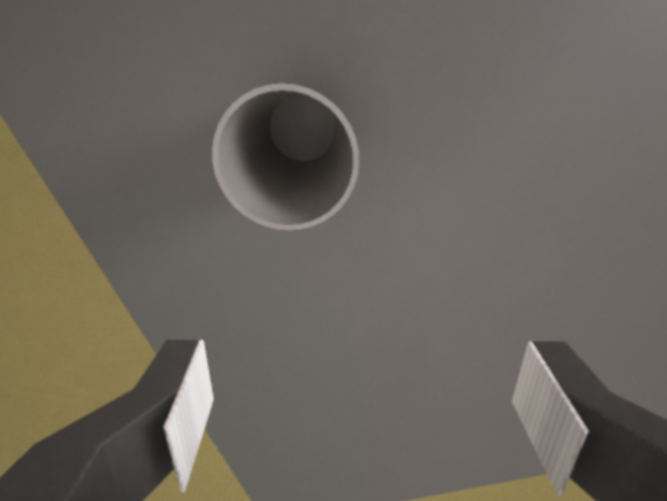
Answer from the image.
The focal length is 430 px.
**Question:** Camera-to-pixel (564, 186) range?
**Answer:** approximately 13.0 inches

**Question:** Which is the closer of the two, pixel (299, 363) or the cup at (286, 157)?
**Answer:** the cup at (286, 157)

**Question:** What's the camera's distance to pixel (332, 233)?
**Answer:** approximately 13.9 inches

